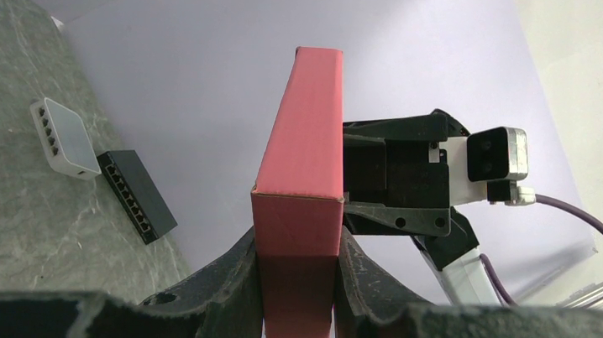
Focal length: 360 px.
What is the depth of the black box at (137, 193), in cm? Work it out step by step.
Actual span: about 15.7 cm
Opposite edges: (112, 151), (163, 235)
Apparent span = sqrt((163 - 112)^2 + (235 - 151)^2) = 98 px
Distance = focal length * actual span / apparent span = 360 * 15.7 / 98 = 57.7 cm
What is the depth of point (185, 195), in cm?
74.8
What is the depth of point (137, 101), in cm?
73.4
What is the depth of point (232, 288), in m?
0.081
